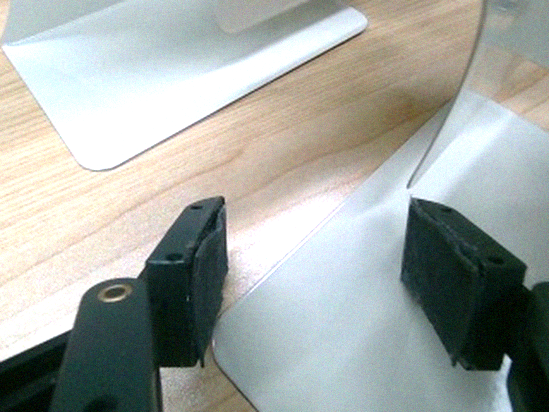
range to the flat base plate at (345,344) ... 98mm
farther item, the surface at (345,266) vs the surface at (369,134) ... the surface at (369,134)
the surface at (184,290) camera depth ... 66mm
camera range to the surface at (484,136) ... 137mm
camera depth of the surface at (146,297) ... 61mm
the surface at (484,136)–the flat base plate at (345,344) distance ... 95mm
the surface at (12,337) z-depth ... 98mm
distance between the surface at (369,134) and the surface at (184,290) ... 96mm
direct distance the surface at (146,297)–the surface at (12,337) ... 64mm
